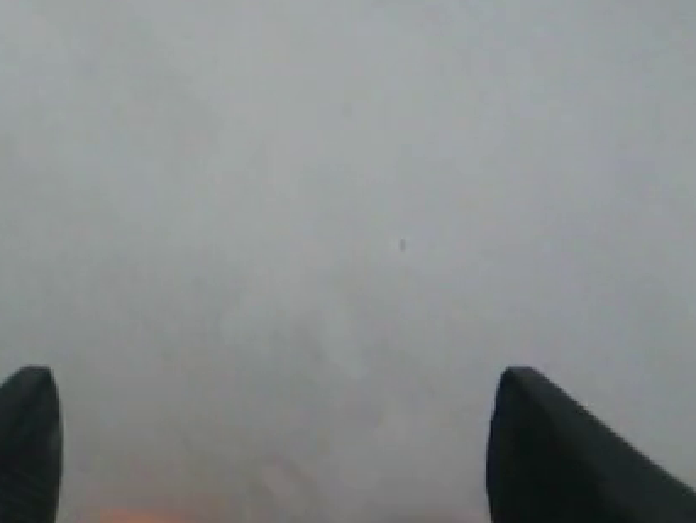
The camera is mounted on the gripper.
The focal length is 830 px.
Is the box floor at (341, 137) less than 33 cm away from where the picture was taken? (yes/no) Yes.
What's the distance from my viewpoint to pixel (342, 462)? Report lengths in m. Maybe 0.212 m.
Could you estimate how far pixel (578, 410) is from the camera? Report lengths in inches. It's 4.3 in away.
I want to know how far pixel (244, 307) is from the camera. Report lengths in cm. Its depth is about 20.9 cm.
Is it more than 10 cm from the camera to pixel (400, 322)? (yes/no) Yes.
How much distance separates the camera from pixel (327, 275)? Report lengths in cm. Depth: 21.4 cm.
